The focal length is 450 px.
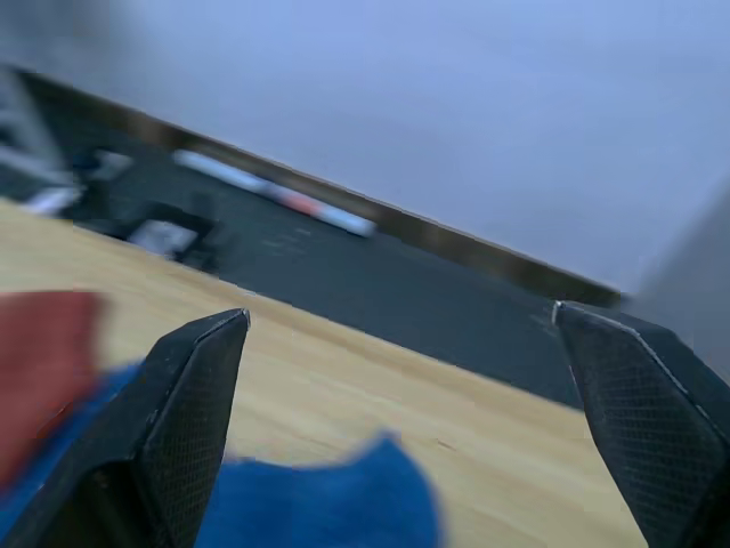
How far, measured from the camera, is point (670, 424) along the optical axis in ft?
0.21

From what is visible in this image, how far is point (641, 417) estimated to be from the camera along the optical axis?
7.2 cm

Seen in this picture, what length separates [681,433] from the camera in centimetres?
6.3

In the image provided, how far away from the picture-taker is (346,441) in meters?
0.22

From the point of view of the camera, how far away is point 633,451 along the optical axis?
7.4 centimetres

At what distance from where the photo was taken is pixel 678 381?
0.07 meters

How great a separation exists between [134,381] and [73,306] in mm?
227

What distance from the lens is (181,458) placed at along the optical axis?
67mm

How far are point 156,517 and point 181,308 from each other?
0.721 feet

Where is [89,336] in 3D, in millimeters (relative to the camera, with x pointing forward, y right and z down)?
(242, -151, 36)

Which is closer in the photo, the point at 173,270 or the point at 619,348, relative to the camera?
the point at 619,348

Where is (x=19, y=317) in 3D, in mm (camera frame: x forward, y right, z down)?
(243, -191, 26)

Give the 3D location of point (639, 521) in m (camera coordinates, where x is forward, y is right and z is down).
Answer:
(0.073, 0.046, 0.041)

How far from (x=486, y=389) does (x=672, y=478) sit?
0.628 feet

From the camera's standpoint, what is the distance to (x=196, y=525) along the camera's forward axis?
7.2 centimetres

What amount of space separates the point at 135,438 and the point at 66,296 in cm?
24.5

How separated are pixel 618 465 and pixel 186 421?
75 mm

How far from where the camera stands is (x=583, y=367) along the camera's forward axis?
92mm

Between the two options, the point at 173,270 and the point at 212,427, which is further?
the point at 173,270

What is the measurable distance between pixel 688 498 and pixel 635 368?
2.0 cm

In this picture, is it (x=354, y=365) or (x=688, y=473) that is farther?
(x=354, y=365)
